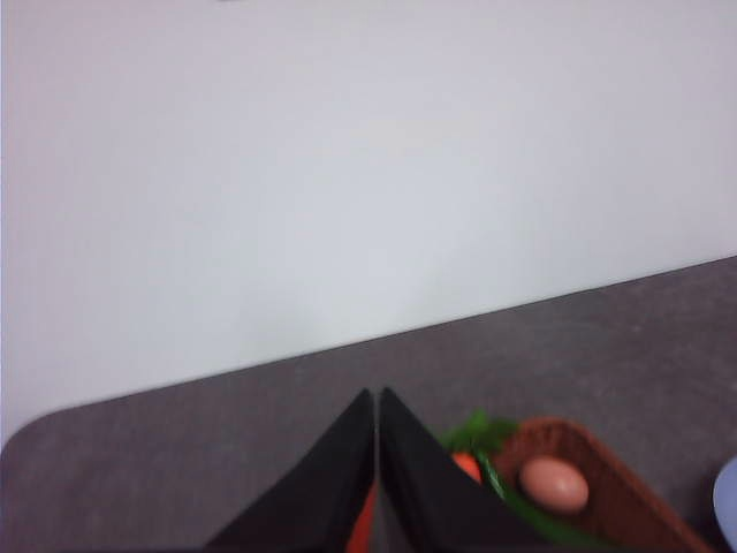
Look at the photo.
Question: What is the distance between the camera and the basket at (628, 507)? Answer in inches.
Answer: 16.9

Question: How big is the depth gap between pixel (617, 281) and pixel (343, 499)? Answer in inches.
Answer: 32.2

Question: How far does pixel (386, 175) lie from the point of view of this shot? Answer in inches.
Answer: 27.8

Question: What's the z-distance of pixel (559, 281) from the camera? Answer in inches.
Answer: 34.1

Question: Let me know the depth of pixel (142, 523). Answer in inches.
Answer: 20.9

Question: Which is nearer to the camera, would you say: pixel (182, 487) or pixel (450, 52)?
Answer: pixel (182, 487)

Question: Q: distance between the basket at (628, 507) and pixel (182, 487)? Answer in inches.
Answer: 17.4

